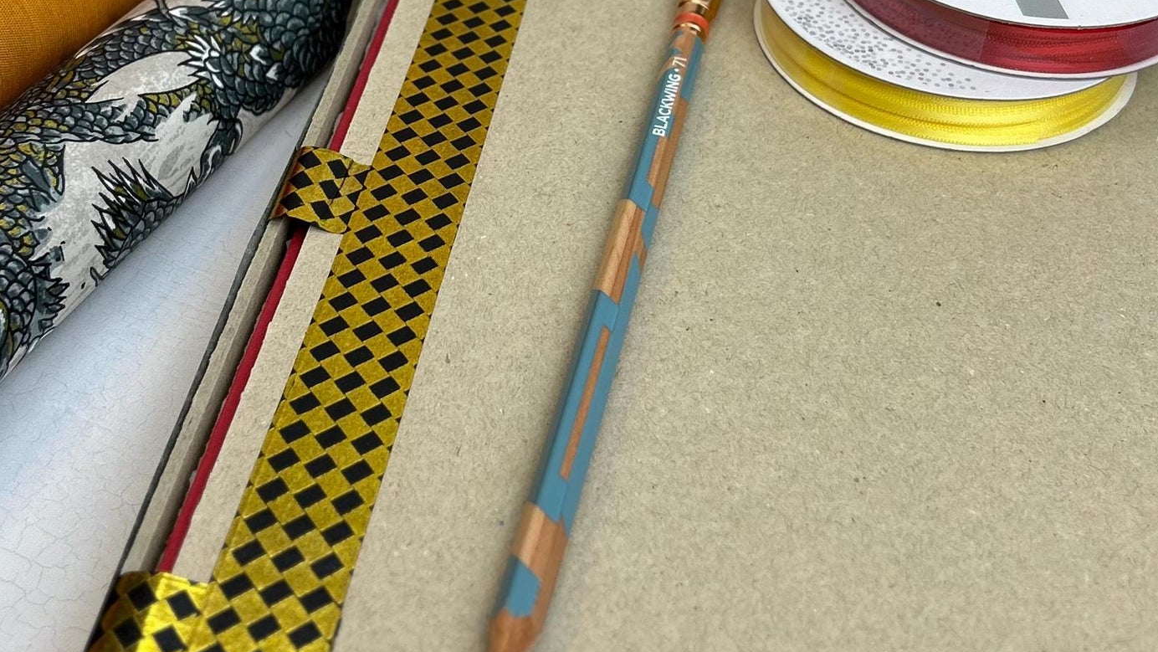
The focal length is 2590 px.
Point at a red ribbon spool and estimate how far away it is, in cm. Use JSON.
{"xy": [1008, 34], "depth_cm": 48.7}
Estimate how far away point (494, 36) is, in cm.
51.3
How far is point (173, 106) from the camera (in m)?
0.48
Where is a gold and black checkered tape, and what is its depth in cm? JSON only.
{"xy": [335, 384], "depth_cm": 43.2}
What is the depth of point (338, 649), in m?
0.39
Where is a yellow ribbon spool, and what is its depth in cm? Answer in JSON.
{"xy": [935, 109], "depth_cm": 49.0}
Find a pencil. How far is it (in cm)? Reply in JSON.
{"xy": [600, 350], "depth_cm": 43.4}
